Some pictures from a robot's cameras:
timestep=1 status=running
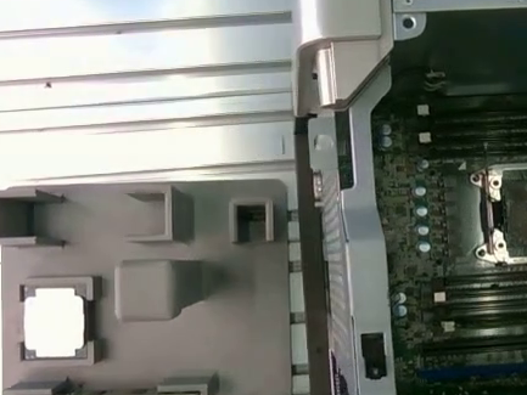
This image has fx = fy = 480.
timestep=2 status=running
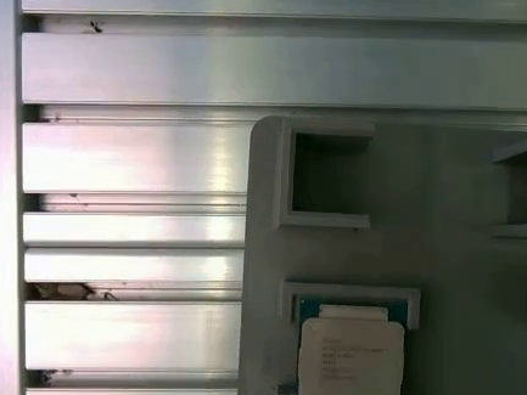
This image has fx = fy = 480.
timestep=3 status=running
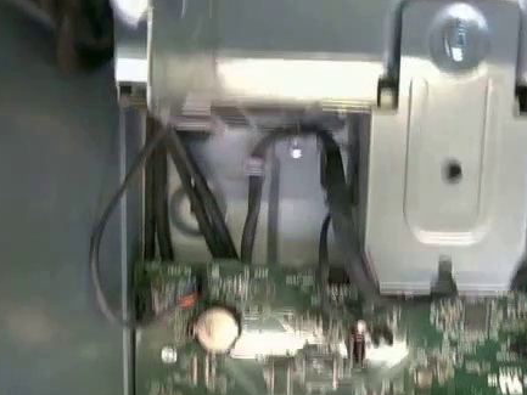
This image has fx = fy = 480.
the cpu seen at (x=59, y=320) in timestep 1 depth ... 35 cm.
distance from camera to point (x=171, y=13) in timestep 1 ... 40 cm.
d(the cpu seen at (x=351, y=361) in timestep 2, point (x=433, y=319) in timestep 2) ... 4 cm.
